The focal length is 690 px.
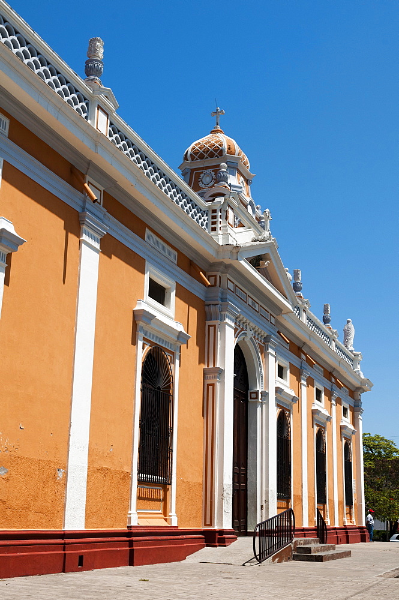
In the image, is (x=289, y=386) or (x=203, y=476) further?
(x=289, y=386)

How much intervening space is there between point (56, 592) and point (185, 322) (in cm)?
734

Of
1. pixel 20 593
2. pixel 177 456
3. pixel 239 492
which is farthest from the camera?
pixel 239 492

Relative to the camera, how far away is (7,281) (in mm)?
9062

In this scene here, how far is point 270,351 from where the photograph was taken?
18250 mm

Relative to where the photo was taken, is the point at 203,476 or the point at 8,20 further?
the point at 203,476

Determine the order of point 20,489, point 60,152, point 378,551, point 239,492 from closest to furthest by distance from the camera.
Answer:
point 20,489, point 60,152, point 239,492, point 378,551

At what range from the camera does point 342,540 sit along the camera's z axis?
25.0 metres

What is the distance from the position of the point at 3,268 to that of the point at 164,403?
515 centimetres

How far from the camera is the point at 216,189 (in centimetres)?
1616

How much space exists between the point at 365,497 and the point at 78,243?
112 feet

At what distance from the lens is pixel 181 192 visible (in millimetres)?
14234

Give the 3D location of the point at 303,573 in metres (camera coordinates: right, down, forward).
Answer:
(1.70, 4.49, 11.36)

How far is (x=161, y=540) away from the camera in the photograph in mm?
12109

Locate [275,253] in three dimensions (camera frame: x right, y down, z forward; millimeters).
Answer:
(1937, -1182, 17625)

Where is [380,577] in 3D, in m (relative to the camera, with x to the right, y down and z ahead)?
(2.95, 4.53, 11.31)

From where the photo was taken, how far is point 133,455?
11656 mm

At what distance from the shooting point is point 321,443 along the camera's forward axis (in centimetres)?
2405

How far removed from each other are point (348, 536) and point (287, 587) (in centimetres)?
1760

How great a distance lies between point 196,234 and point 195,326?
194 cm

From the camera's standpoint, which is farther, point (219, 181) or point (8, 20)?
point (219, 181)

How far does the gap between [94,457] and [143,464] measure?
172 centimetres

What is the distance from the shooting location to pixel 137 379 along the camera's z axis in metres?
12.0
